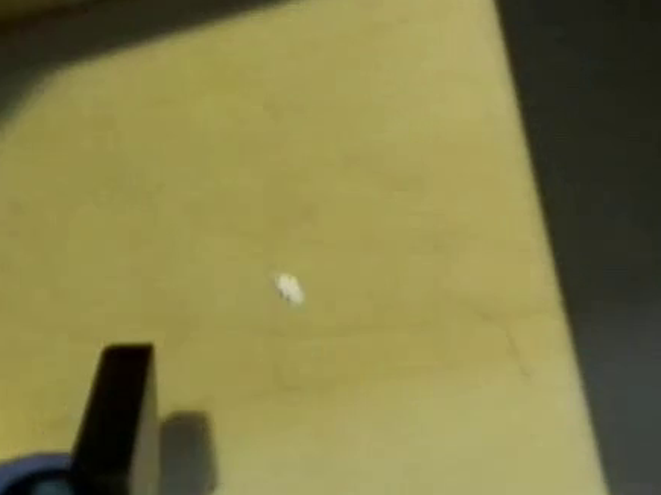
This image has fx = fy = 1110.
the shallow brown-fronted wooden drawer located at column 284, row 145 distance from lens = 25.4 centimeters.
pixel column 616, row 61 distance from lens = 25.7 centimeters.
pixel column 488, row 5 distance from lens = 25.2 centimeters.
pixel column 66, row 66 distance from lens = 24.4 centimeters.
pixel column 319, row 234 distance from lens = 25.8 centimeters.
